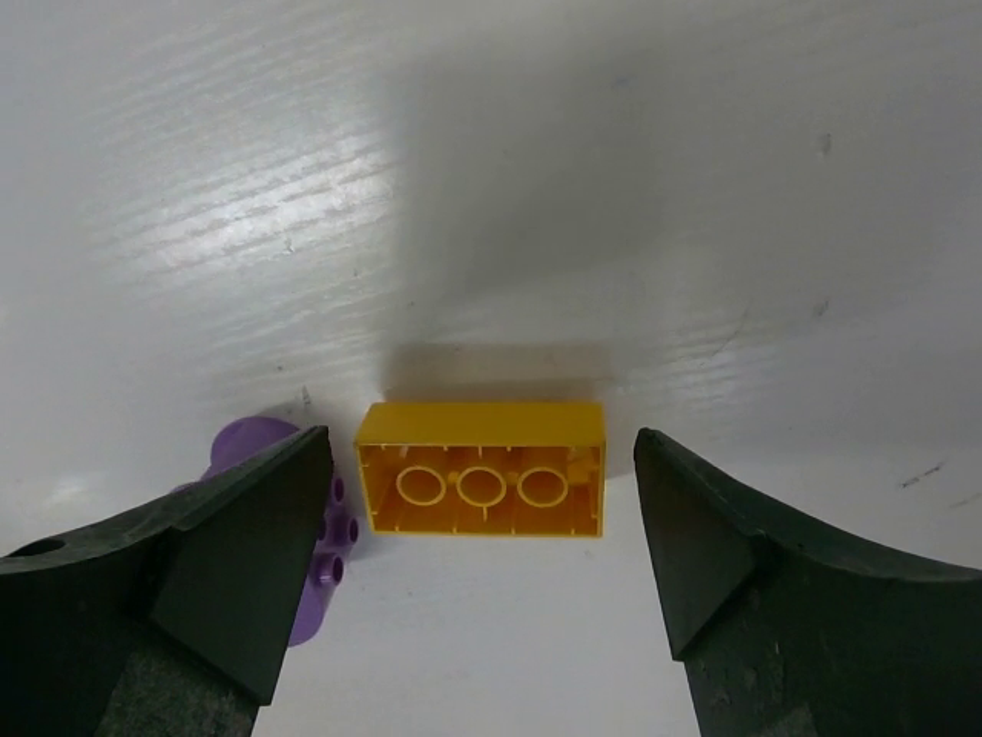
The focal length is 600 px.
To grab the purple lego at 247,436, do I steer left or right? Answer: left
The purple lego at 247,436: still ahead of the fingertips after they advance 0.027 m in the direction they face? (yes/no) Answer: no
